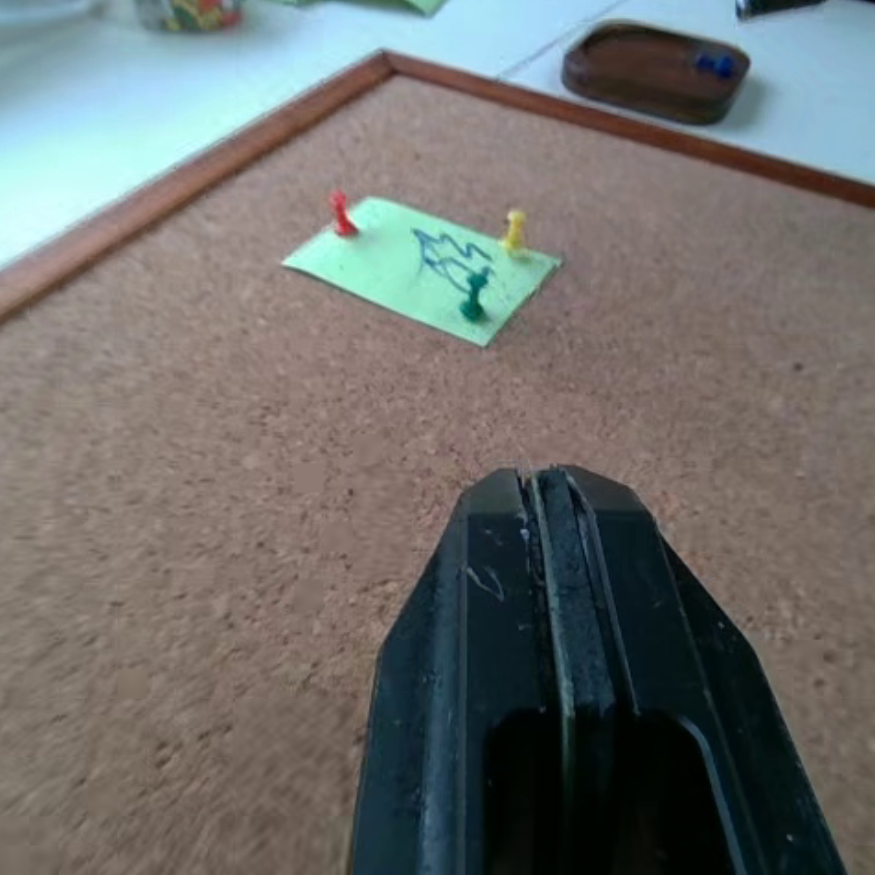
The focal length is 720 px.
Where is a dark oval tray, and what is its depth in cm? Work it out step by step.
Pixel: (618, 87)
Endpoints: (571, 50), (739, 92)
Size in the image = √((739 − 571)² + (92 − 50)²) = 173 px
Physical size ≈ 8.1 cm
Distance from the camera = focal length × physical size / size in the image = 720 × 8.1 / 173 = 33.7 cm
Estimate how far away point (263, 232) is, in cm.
24.3
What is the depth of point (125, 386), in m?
0.188
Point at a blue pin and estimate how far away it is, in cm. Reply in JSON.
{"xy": [715, 65], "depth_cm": 34.4}
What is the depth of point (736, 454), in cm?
18.8
